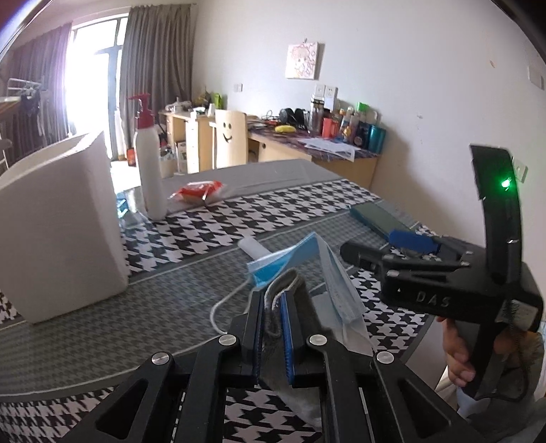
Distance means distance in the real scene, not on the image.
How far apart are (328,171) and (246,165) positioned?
0.758 feet

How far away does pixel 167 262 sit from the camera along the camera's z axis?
244mm

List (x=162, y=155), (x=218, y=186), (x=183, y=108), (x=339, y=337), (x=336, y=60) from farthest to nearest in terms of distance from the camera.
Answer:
(x=183, y=108), (x=162, y=155), (x=336, y=60), (x=218, y=186), (x=339, y=337)

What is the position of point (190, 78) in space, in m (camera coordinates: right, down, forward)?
(-1.338, -2.386, 2.856)

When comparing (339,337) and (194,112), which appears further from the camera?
(194,112)

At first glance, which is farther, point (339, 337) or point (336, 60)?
point (336, 60)

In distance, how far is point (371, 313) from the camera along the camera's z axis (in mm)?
210

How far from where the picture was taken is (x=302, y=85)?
1.35 meters

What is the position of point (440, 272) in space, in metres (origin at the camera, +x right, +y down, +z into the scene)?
(0.100, 0.028, 0.100)

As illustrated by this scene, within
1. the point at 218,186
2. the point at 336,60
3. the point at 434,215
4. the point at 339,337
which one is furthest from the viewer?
the point at 336,60

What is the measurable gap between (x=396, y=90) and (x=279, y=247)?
1132mm

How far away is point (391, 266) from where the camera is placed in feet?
0.40

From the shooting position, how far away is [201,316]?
190 mm

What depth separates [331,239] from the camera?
12.68 inches

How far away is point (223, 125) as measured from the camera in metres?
1.15

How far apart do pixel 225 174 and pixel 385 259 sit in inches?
16.93

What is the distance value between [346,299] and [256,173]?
1.286 feet

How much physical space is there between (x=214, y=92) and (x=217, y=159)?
5.409 feet

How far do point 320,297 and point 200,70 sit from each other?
3.49 metres

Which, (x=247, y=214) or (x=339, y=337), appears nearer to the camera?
(x=339, y=337)

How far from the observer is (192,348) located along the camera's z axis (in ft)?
0.52

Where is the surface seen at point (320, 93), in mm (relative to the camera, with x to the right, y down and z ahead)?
(311, -857, 1250)

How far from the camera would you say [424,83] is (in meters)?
0.72
